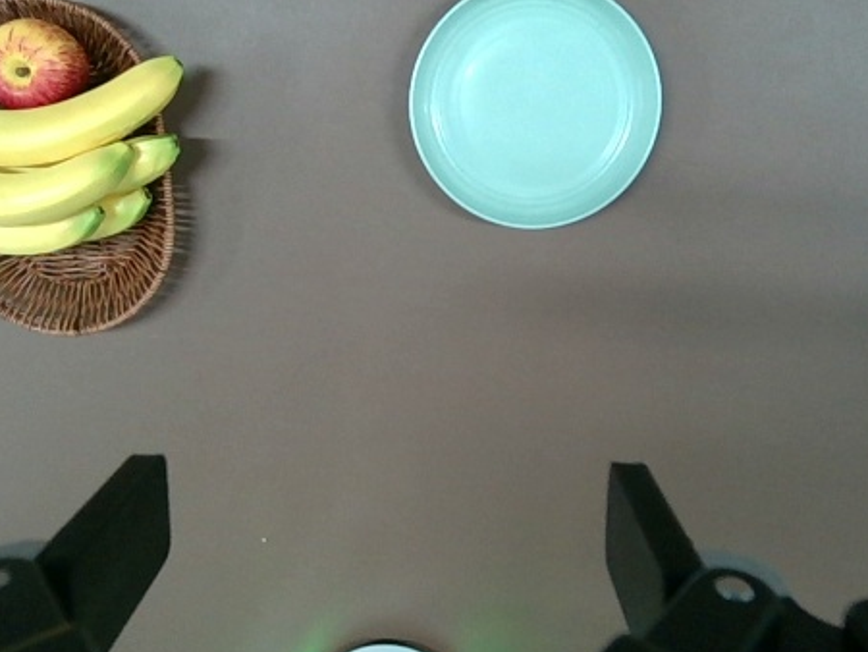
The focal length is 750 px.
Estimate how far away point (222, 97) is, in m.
0.622
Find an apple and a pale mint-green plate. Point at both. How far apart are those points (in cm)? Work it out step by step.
Apple: at (29, 60), depth ≈ 54.9 cm
Pale mint-green plate: at (535, 93), depth ≈ 60.9 cm
Gap across the image ≈ 38.1 cm
Depth gap = 60.9 − 54.9 = 6.0 cm
Straight-line distance = √(gap across the image² + depth gap²) = √(38.1² + 6.0²) = 38.6 cm
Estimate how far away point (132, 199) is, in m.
0.589
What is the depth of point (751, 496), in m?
0.677
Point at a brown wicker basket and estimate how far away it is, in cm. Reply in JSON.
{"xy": [80, 290], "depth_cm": 64.4}
